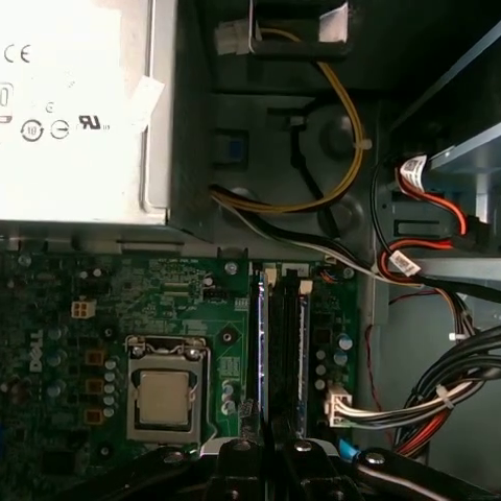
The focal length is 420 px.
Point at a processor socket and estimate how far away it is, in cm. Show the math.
Position in the image: (167, 378)
Endpoints: (128, 389), (203, 391)
Apparent size = √((203 - 128)² + (391 - 389)²) = 75 px
Real size ≈ 4.6 cm
Distance from the camera = focal length · real size / apparent size = 420 · 4.6 / 75 = 25.8 cm
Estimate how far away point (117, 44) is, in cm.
11.9
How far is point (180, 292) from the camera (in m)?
0.261
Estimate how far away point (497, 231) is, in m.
0.259
